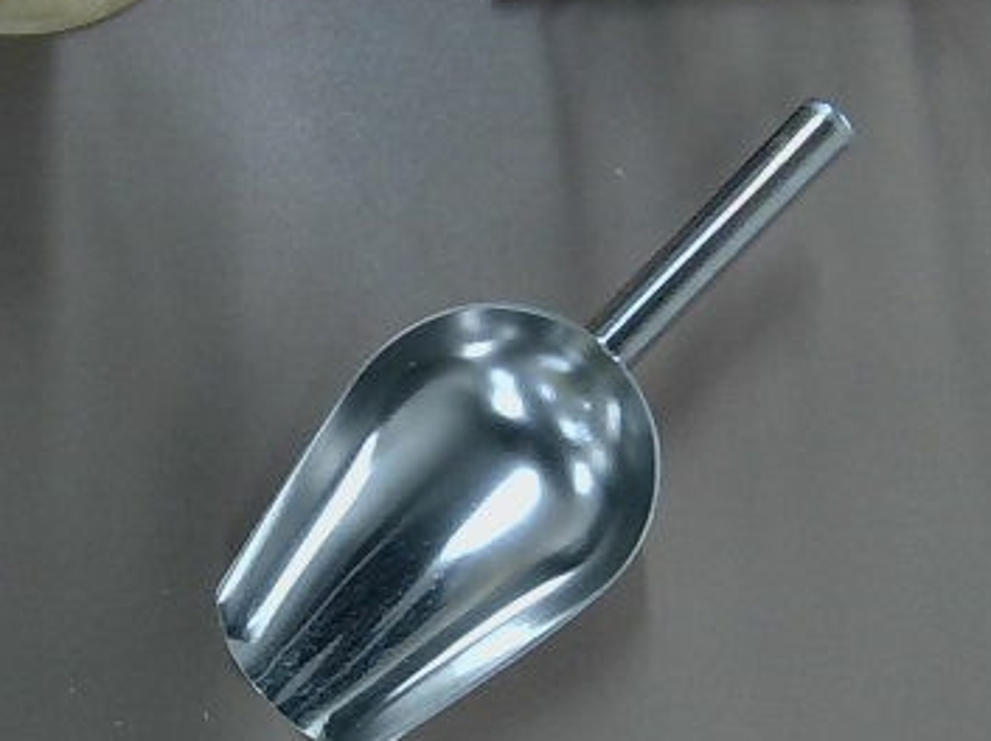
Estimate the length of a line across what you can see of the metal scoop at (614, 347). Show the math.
Physical span ≈ 23.8 cm
Edges: (266, 696), (844, 118)
Apparent span = √((844 - 266)² + (696 - 118)²) = 817 px
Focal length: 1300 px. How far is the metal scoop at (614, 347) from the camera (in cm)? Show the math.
Distance from the camera = focal length × physical span / apparent span = 1300 × 23.8 / 817 = 37.9 cm
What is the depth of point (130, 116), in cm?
44.1
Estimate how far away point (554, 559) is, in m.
0.389
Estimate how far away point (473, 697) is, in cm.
40.6
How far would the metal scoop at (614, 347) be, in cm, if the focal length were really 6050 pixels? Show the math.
Distance from the camera = focal length × physical span / apparent span = 6050 × 23.8 / 817 = 176.2 cm
